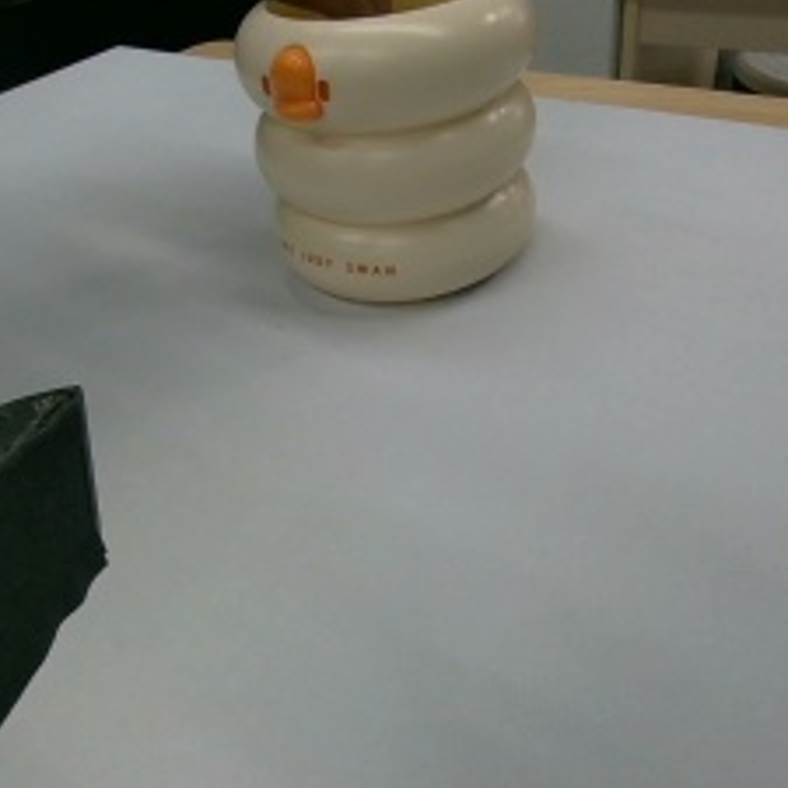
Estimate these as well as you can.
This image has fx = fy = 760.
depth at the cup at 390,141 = 9.6 in
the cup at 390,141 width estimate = 3.9 in
